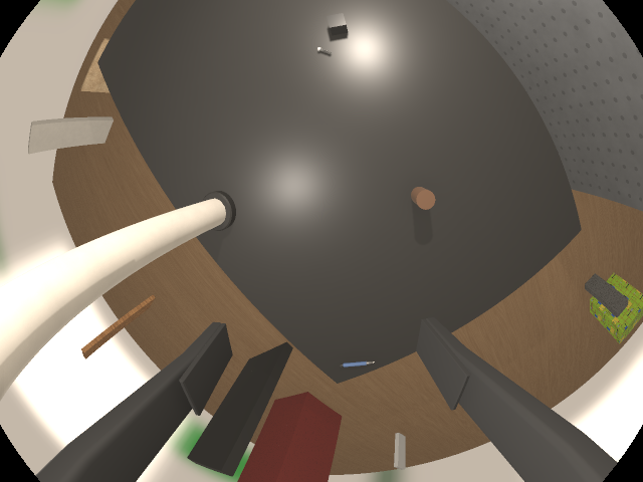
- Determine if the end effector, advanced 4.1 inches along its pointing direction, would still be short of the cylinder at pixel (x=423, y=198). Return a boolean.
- True
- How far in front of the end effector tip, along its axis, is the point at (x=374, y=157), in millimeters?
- Around 316 millimeters to go.
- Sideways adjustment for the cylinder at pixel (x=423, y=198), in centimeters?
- It's 16.3 centimeters right.
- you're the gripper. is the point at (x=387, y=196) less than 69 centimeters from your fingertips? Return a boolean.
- True
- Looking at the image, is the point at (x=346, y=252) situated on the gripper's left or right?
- I'm going with right.
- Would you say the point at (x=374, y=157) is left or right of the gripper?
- Pretty sure it's right.
